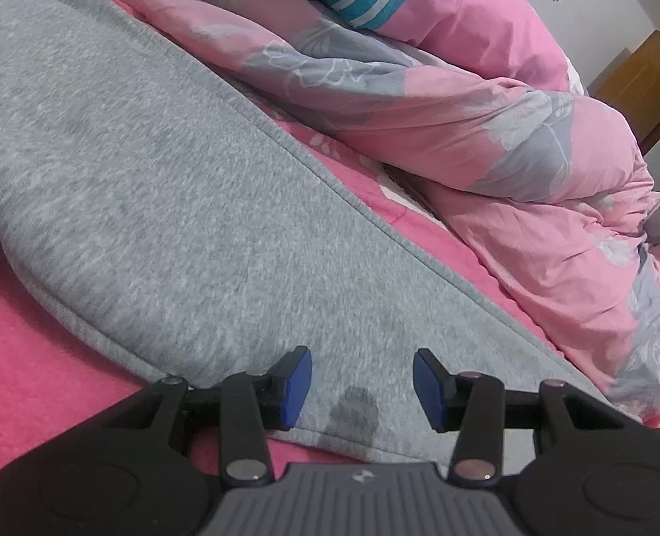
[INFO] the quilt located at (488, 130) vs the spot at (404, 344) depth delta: 153 mm
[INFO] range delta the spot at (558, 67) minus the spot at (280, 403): 350 mm
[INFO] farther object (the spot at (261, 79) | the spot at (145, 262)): the spot at (261, 79)
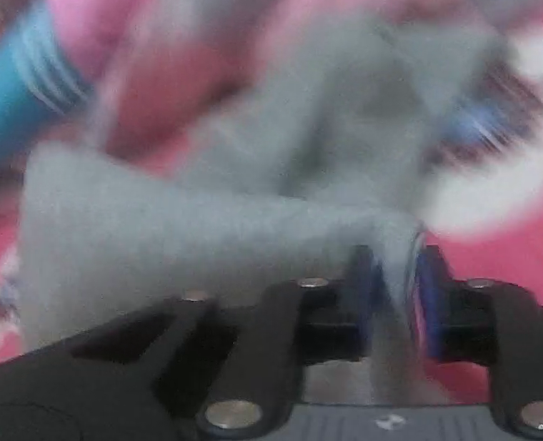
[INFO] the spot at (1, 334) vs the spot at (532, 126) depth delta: 225 mm
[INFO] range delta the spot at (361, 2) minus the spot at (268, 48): -110 mm
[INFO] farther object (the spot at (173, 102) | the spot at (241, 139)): the spot at (173, 102)
